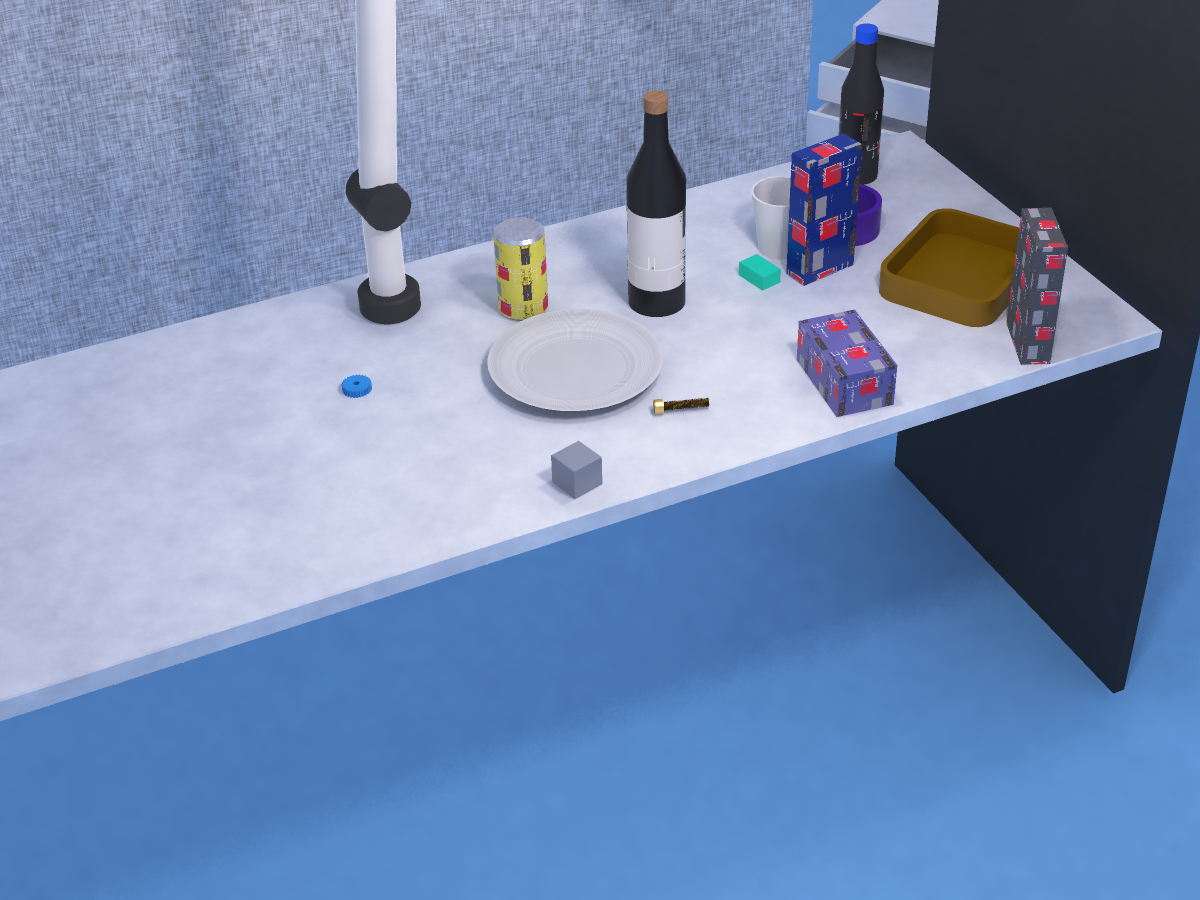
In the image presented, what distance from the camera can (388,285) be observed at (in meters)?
2.425

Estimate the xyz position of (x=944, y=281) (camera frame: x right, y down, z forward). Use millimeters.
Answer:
(460, -225, 2489)

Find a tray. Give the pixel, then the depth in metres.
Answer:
[953, 268], 2.514 metres

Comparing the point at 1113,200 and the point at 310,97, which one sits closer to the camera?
the point at 1113,200

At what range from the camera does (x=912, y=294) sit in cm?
243.3

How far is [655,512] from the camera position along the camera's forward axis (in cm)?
317.2

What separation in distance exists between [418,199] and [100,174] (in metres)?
0.495

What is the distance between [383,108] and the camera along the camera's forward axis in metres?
2.275

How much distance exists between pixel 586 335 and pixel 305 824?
827mm

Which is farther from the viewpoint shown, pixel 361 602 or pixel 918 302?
pixel 918 302

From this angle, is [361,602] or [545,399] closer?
[361,602]

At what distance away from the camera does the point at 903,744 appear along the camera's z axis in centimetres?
274.5

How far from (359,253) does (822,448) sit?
0.970 m

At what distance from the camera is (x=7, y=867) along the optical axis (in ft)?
8.544

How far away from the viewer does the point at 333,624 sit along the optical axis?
2.974 m

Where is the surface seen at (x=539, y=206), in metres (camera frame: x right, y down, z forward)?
(-0.097, -0.392, 3.003)

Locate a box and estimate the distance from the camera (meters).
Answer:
(846, 363), 2.249 meters

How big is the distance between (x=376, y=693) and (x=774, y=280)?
90.4cm

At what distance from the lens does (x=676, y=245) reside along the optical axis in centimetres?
238.7
